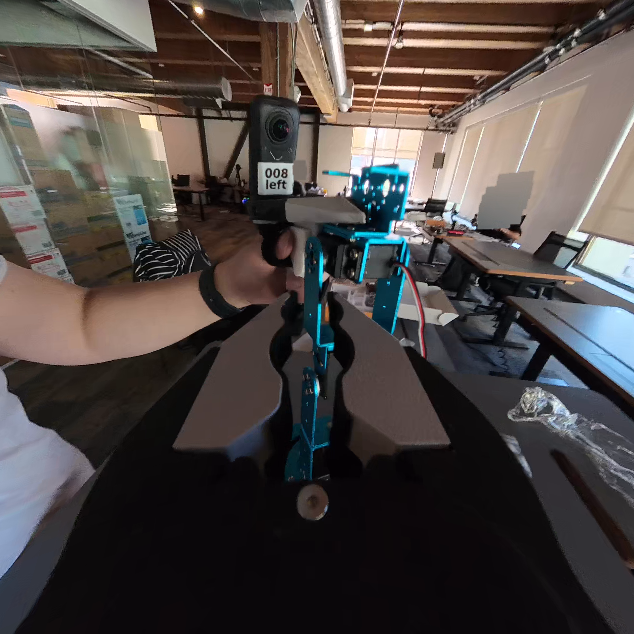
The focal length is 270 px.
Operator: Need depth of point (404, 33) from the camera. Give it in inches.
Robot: 151.8 in
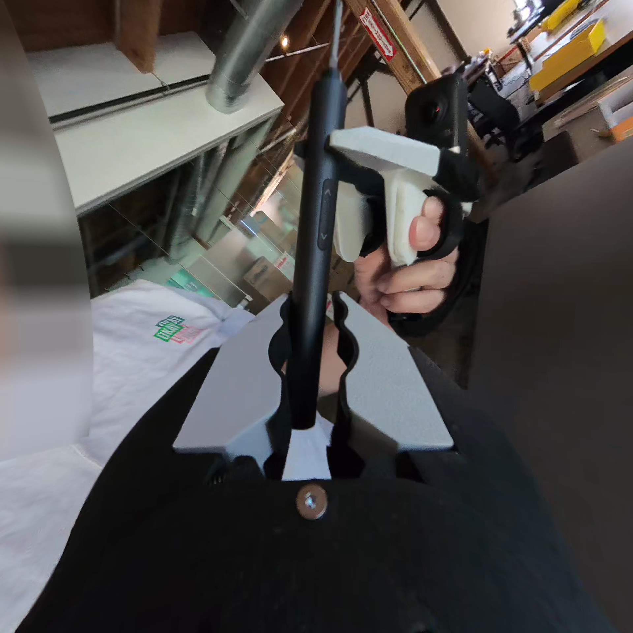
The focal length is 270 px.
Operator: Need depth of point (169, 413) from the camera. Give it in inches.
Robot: 2.8 in
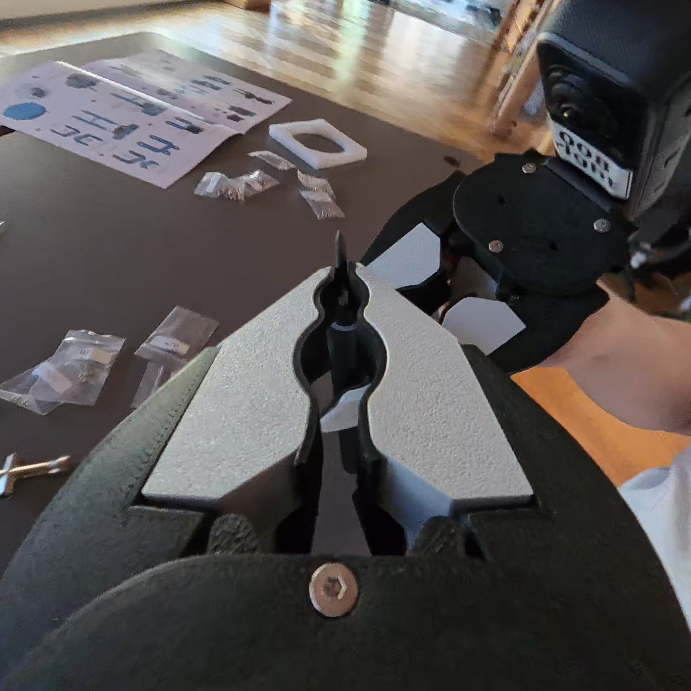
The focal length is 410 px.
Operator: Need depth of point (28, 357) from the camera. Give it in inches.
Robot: 11.7 in
